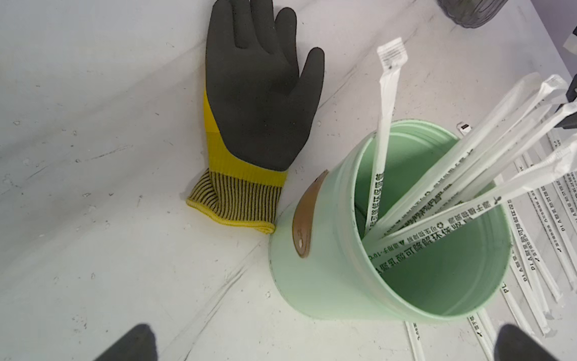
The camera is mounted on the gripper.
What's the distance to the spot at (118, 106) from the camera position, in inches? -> 11.9 in
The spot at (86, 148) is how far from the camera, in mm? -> 286 mm
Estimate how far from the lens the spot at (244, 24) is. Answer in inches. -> 13.4 in
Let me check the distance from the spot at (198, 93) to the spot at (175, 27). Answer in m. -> 0.069 m
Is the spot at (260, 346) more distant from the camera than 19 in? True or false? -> false
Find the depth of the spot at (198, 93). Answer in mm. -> 326 mm
